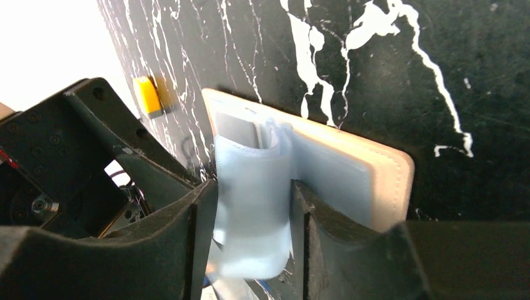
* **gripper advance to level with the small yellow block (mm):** 218
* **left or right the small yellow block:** left
